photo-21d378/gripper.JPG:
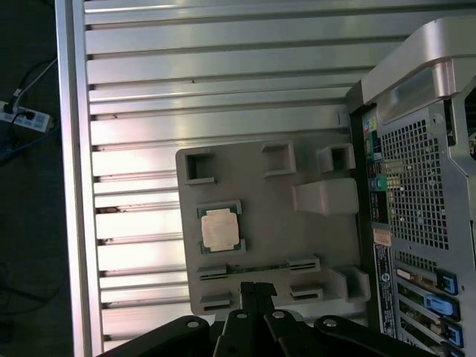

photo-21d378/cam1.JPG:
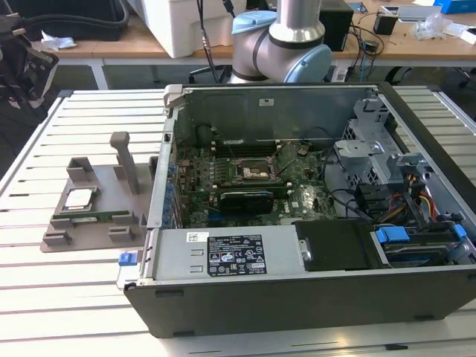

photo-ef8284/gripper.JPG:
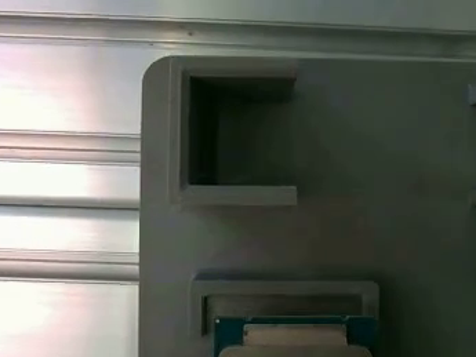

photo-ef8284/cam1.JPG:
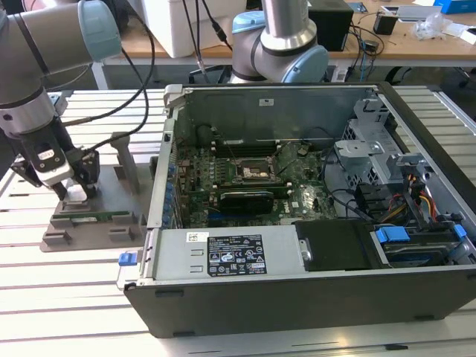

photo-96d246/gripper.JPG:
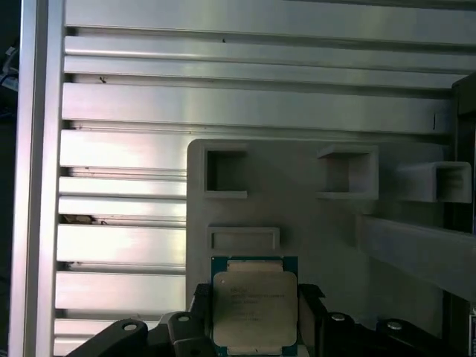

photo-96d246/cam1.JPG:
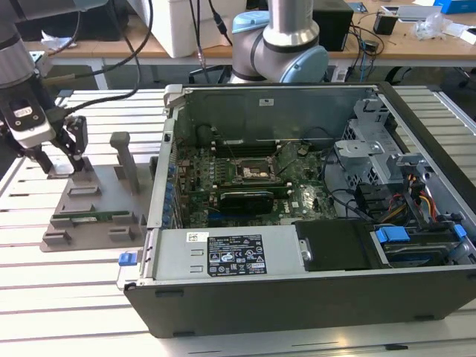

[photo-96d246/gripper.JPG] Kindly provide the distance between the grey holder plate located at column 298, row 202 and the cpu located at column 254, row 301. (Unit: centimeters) Around 11.4 centimeters.
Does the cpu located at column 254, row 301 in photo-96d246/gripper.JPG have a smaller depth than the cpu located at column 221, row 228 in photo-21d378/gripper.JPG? Yes.
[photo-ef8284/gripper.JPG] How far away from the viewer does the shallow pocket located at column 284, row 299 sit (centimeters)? Around 16.6 centimeters.
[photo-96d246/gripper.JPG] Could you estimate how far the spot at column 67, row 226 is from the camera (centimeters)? Around 24.6 centimeters.
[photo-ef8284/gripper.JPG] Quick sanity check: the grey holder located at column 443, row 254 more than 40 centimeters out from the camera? No.
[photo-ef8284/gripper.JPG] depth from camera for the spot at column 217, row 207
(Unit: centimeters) Around 17.8 centimeters.
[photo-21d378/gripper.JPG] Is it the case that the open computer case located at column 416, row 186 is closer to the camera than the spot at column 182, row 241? Yes.
